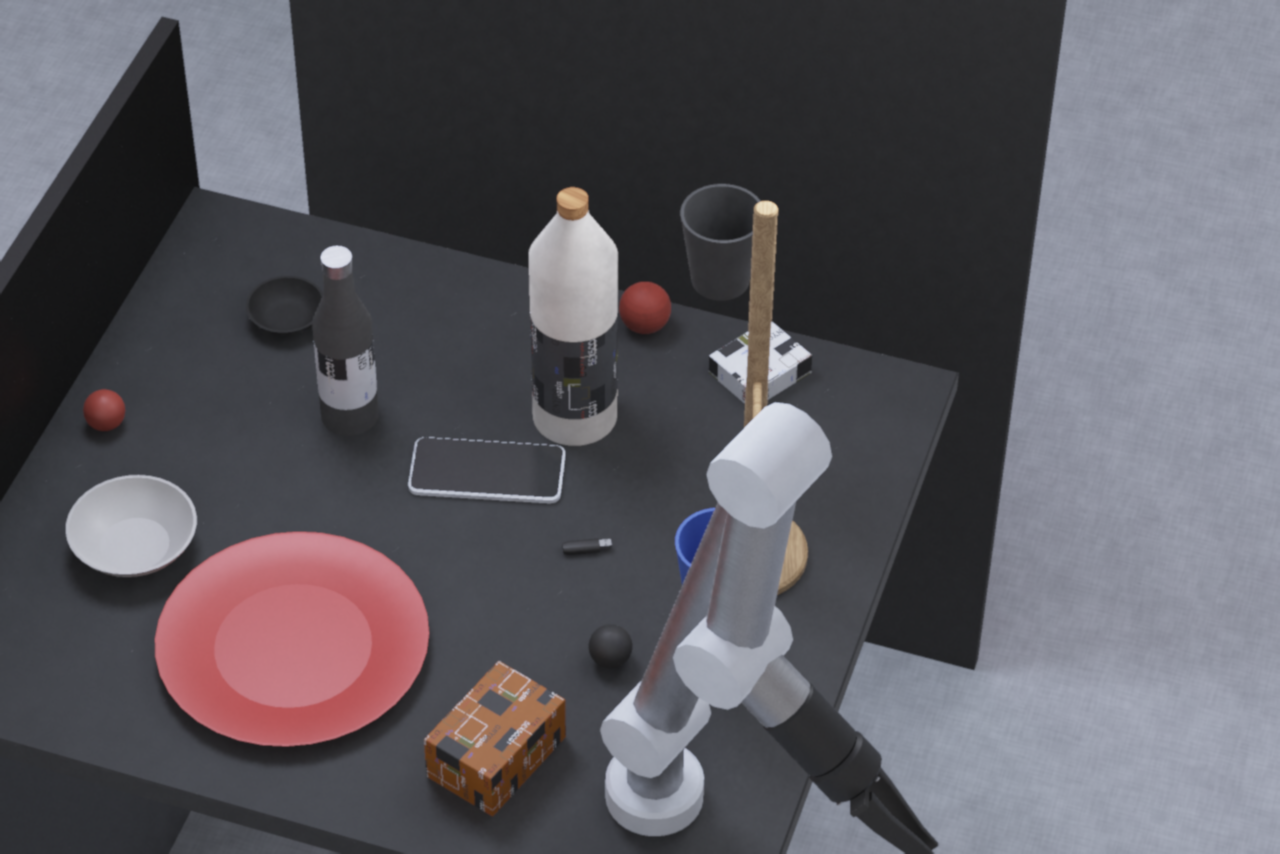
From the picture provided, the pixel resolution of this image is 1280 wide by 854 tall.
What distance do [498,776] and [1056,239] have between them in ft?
6.787

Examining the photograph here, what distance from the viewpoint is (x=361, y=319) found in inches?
130.20

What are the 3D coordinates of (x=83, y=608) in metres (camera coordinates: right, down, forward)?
(-0.549, 0.179, 3.252)

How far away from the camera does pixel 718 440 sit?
340.8 centimetres

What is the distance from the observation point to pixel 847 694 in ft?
14.154

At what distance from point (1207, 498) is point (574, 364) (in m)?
1.508

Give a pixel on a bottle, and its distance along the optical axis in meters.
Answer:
(574, 325), 3.270 meters

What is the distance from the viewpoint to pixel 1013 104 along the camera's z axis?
11.865ft

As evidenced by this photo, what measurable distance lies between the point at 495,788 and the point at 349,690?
0.671 feet

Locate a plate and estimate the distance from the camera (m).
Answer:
(291, 638), 3.224 m

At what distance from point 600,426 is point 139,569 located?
19.38 inches

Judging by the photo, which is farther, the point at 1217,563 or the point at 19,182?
the point at 19,182

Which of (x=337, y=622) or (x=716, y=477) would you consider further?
(x=337, y=622)

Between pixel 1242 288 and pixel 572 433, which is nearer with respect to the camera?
pixel 572 433

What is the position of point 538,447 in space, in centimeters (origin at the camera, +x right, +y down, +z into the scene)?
(-10.4, 2.1, 338.9)

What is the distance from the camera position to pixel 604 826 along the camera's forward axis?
121.32 inches

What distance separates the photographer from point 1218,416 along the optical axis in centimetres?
465.0

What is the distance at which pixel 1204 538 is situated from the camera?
14.759ft

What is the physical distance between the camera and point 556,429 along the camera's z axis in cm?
339.0
